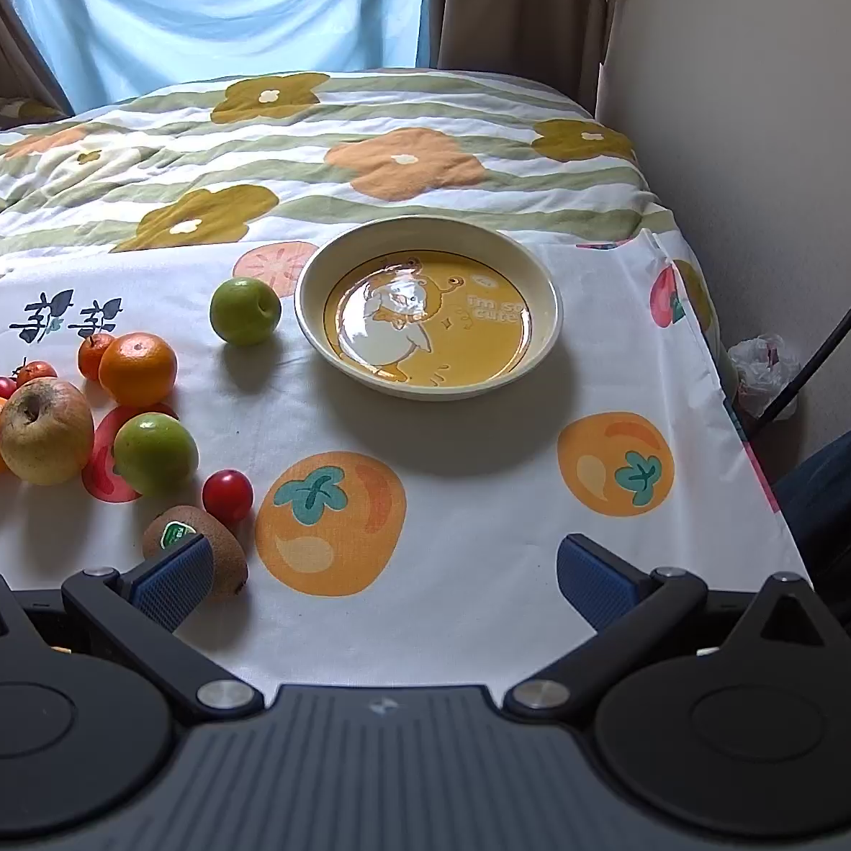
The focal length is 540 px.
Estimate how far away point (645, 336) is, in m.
0.411
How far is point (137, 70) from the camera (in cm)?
134.8
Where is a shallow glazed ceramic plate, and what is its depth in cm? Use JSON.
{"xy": [547, 308], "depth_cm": 39.4}
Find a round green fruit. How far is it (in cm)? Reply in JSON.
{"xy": [245, 312], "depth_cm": 37.7}
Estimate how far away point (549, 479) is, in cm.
33.7
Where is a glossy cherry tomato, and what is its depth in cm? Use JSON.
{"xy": [227, 497], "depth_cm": 30.7}
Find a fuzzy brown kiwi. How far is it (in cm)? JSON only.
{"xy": [226, 550], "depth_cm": 28.0}
